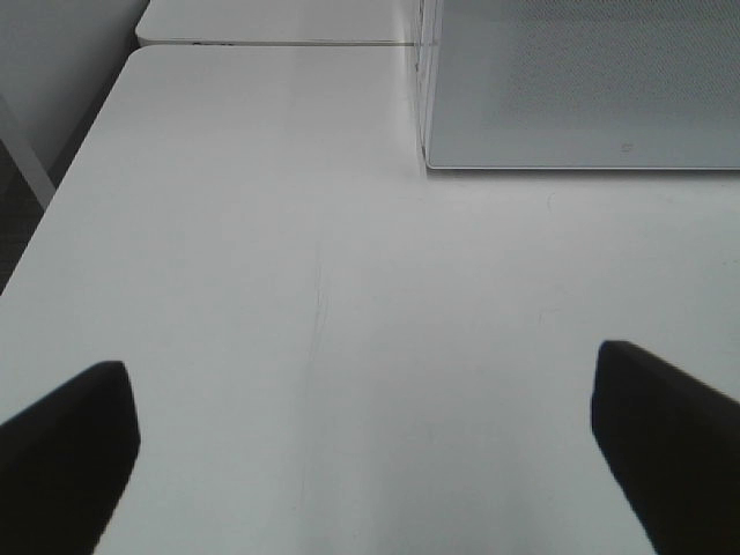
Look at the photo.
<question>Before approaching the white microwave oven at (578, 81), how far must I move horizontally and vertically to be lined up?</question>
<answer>The offset is 17.3 cm to the right and 3.7 cm up.</answer>
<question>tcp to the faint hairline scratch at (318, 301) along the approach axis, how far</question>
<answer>Around 30.8 cm forward.</answer>
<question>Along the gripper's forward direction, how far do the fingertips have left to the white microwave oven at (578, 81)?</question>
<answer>About 37.2 cm.</answer>
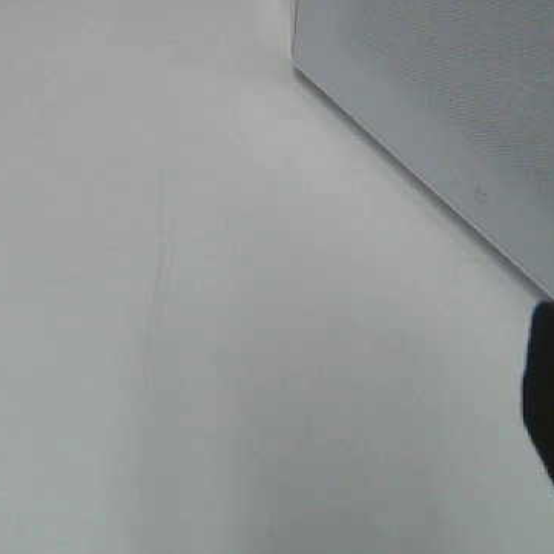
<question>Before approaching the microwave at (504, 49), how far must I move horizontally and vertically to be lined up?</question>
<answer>The offset is 13.8 cm to the right and 0.3 cm up.</answer>
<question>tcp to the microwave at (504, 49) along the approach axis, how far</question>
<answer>Around 26.4 cm forward.</answer>
